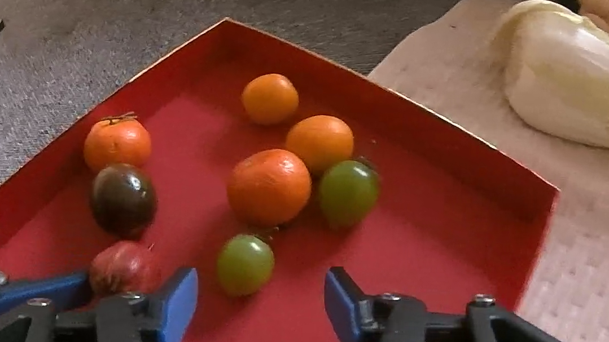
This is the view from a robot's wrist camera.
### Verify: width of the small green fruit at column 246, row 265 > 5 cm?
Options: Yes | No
No

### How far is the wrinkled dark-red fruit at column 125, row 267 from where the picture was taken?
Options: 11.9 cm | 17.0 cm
17.0 cm

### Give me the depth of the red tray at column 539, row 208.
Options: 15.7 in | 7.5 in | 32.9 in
7.5 in

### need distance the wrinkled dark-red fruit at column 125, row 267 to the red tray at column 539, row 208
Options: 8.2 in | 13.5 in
8.2 in

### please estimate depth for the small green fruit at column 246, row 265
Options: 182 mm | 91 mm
182 mm

